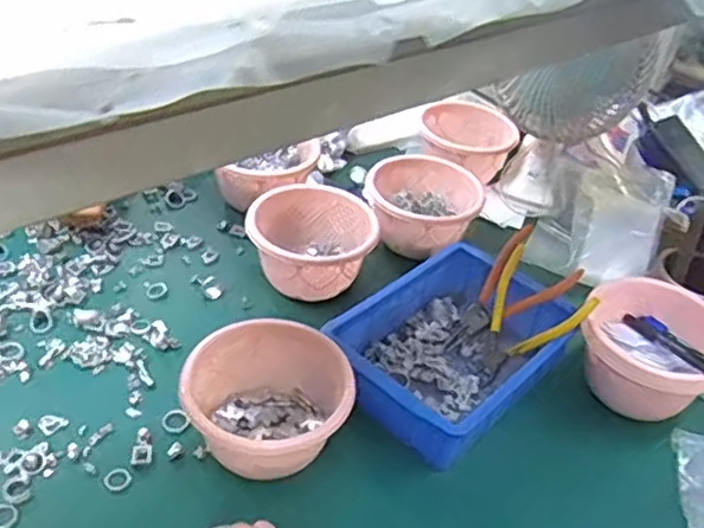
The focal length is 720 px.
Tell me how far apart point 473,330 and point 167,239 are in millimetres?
405

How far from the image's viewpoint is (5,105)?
0.530 feet

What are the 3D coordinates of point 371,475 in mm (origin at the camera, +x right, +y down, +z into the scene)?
(19, 202, 688)

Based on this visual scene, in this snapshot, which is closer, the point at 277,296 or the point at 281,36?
the point at 281,36

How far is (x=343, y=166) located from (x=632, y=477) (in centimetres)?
63.2

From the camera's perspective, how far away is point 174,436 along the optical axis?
686 millimetres

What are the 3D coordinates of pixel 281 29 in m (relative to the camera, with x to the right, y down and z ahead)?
(-0.019, -0.063, 0.193)

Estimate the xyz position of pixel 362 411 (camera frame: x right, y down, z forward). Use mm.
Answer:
(10, 148, 721)

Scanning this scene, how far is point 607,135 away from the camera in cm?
109.7

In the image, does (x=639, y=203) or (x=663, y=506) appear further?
(x=639, y=203)

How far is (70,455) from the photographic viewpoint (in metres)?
0.66

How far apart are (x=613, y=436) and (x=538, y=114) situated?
17.48 inches

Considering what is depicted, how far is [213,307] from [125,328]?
102mm

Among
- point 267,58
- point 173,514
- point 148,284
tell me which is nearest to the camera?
point 267,58

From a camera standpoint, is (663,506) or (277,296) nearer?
(663,506)

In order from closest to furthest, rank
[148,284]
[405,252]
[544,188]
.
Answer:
[148,284] < [405,252] < [544,188]

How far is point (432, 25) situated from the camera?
0.716 feet

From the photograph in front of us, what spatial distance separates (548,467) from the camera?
73.0 centimetres

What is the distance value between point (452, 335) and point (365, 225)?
17.9cm

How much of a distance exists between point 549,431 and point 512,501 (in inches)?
3.55

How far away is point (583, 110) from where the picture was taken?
103.5cm

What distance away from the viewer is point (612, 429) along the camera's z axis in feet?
2.53

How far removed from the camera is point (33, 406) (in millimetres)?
698
